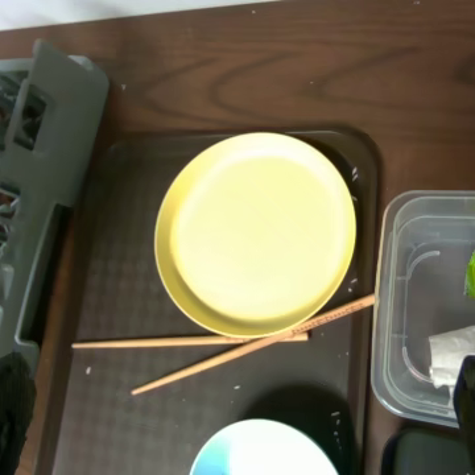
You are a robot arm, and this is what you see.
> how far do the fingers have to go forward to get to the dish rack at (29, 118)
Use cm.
34.7
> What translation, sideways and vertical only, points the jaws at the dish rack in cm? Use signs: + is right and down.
[-20.4, -0.4]
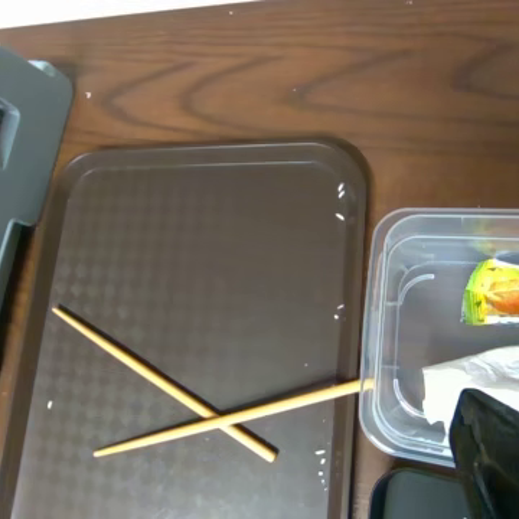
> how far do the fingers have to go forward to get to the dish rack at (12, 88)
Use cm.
38.0
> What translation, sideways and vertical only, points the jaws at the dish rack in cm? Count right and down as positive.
[-18.9, -3.5]
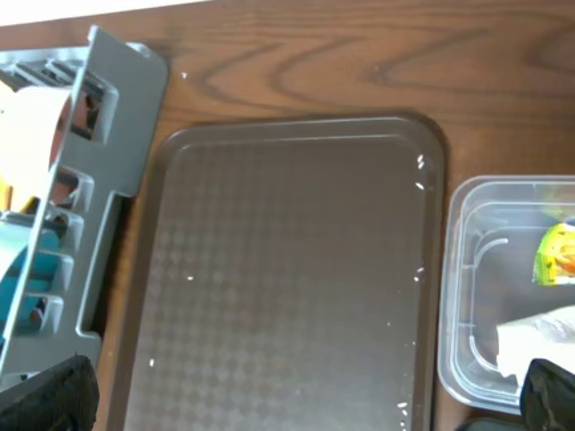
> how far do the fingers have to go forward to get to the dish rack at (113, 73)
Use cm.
37.9
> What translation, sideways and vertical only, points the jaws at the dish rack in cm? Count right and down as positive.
[-19.0, -4.2]
